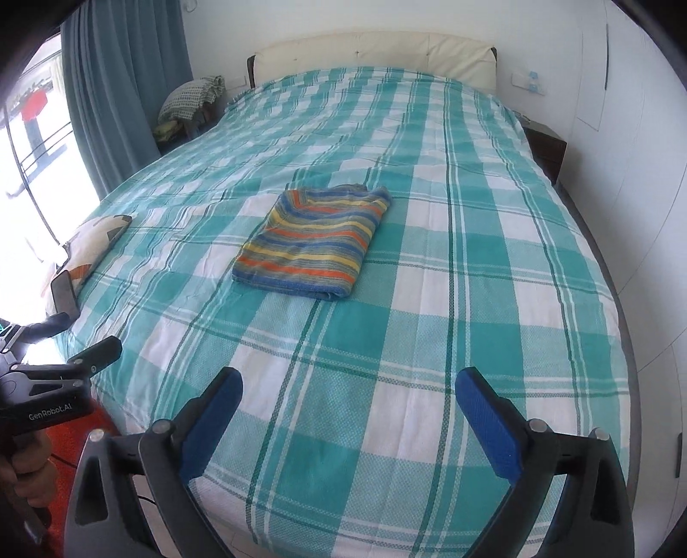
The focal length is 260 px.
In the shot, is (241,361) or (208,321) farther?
(208,321)

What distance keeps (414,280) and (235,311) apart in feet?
0.832

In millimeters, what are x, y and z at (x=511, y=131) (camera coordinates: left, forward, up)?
(-724, 838, 717)

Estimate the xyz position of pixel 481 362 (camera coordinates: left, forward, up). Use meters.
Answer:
(-0.154, 0.270, -0.079)

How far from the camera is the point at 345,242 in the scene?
1.233 feet

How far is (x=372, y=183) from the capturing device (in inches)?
20.30

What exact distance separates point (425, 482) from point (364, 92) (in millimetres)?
1522

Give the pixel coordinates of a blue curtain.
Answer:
(125, 77)

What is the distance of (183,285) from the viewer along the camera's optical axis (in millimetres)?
396

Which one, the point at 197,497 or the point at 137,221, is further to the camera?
the point at 137,221

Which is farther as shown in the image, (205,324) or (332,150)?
(332,150)

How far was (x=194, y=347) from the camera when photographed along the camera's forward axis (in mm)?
315

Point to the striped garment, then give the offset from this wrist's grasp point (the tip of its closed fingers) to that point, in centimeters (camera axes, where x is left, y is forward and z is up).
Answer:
(313, 244), offset (5.3, 25.9, 11.0)

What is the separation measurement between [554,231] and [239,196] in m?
0.680

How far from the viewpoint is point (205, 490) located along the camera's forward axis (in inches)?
8.30

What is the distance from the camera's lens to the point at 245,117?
4.278ft

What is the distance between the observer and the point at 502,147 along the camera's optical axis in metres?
0.687

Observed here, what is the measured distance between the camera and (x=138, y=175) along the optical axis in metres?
0.924

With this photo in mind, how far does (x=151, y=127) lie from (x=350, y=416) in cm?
266.4
